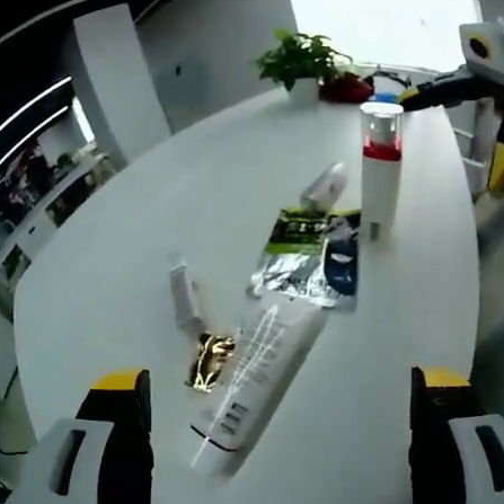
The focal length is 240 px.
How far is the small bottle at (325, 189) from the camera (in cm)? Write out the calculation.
True span ≈ 4.4 cm
Edges: (315, 179), (336, 200)
Span in pixels = √((336 - 315)² + (200 - 179)²) = 30 px
Distance = focal length · true span / span in pixels = 240 · 4.4 / 30 = 35.2 cm
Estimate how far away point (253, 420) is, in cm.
16.6
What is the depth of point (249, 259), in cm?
30.2
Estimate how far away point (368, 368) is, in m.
0.19
